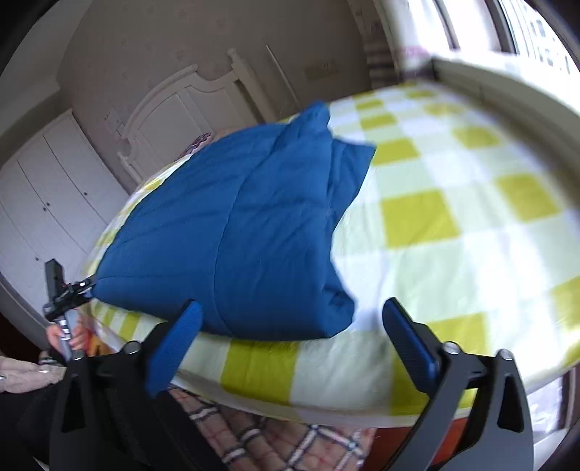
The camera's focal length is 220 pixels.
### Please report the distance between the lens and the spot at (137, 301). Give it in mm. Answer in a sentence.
Looking through the camera, the spot at (137, 301) is about 193 mm away.

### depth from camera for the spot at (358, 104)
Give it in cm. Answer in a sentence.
The z-distance from the camera to the spot at (358, 104) is 43.1 cm.

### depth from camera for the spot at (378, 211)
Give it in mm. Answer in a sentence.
The camera sees the spot at (378, 211) at a depth of 187 mm.

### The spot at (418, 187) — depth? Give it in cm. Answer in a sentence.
The z-distance from the camera to the spot at (418, 187) is 18.3 cm.

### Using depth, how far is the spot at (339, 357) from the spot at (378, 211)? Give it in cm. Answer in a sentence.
The segment joining the spot at (339, 357) and the spot at (378, 211) has a length of 12.8 cm.

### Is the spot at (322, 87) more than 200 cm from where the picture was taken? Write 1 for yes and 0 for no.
0

